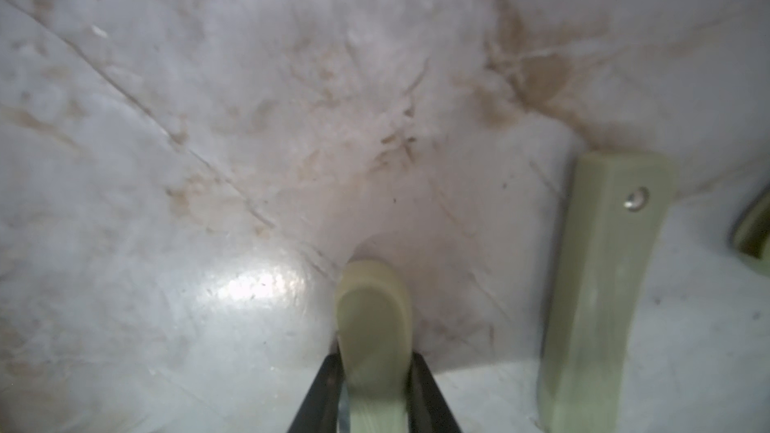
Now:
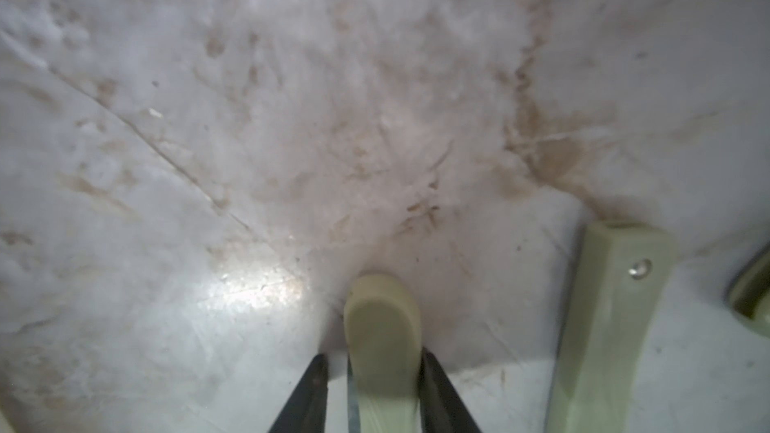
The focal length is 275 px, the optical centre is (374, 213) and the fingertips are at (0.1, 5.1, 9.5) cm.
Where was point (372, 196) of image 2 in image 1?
[343, 126]
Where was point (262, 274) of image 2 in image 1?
[227, 219]
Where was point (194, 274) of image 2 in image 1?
[155, 221]
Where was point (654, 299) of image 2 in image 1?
[652, 236]
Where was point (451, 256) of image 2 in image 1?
[431, 195]
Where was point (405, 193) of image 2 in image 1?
[378, 122]
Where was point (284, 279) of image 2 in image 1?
[252, 225]
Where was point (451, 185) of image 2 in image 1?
[429, 112]
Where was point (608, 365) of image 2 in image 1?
[602, 314]
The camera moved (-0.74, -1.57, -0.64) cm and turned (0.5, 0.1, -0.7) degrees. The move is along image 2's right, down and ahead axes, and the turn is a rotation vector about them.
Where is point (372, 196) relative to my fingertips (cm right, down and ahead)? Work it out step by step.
Same point in image 1: (343, 126)
Lens distortion: small
Corrected for the turn = (343, 126) rotated by (-0.5, -0.1, 0.7) degrees = (344, 128)
Disparity in y = 128 - 196 = -68 px
Pixels from centre = 128 - 213 = -85 px
Depth = (focal length × move down - pixels from centre × move ahead) / disparity = (275 × (-1.57) - (-85) × (-0.64)) / (-68) = (-431.75 - 54.4) / (-68) = -486.15 / (-68) = 7.1 cm
Right of the camera = (x - centre x) × depth / focal length = (372 - 374) × 7.1 / 275 = -0.1 cm
Down from the camera = (y - centre y) × depth / focal length = (196 - 213) × 7.1 / 275 = -0.4 cm
From the fingertips = (right, down, depth) - fingertips = (-0.1, -0.4, 7.1) - (0.1, 5.1, 9.5) = (-0.2, -5.5, -2.4) cm
Between the fingers? no
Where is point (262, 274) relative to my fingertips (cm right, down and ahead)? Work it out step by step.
Same point in image 1: (227, 219)
Lens distortion: small
Corrected for the turn = (227, 219) rotated by (-0.5, -0.1, 0.7) degrees = (226, 220)
Disparity in y = 220 - 274 = -54 px
Pixels from centre = 220 - 213 = 7 px
Depth = (focal length × move down - pixels from centre × move ahead) / disparity = (275 × (-1.57) - 7 × (-0.64)) / (-54) = (-431.75 - (-4.48)) / (-54) = -427.27 / (-54) = 7.9 cm
Right of the camera ≈ -3.2 cm
Down from the camera ≈ 1.6 cm
From the fingertips = (right, down, depth) - fingertips = (-3.2, 1.6, 7.9) - (0.1, 5.1, 9.5) = (-3.3, -3.5, -1.6) cm
Between the fingers? no
